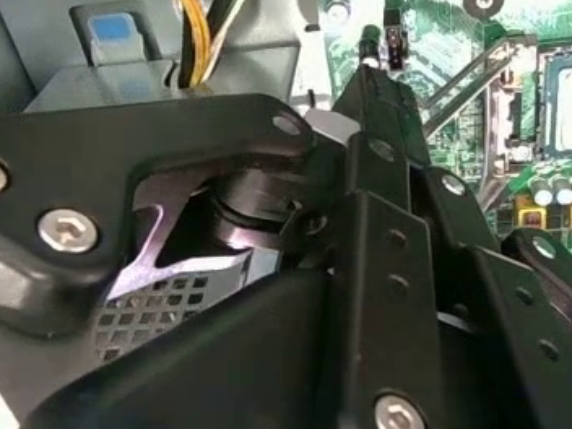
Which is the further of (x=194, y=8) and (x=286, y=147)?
(x=194, y=8)

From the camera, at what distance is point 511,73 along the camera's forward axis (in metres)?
0.195

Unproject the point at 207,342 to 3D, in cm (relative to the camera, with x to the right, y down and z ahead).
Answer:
(-0.8, 1.4, 7.2)

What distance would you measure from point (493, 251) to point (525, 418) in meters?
0.041

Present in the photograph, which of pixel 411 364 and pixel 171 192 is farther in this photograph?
pixel 171 192

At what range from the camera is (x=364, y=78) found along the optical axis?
0.151m

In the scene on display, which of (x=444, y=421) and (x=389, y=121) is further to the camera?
(x=389, y=121)

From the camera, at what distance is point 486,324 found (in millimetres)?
90

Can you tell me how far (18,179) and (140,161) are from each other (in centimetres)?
1.7

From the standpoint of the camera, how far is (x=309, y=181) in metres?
0.112

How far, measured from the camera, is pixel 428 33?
0.193 metres

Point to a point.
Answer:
[376,72]

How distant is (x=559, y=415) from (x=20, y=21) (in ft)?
0.687

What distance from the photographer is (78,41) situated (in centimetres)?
22.2

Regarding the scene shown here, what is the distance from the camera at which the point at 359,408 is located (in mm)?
64

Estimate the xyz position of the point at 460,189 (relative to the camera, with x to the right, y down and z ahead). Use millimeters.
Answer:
(35, -5, 127)

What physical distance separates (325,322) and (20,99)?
191 mm

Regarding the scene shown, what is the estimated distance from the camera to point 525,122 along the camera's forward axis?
207 mm
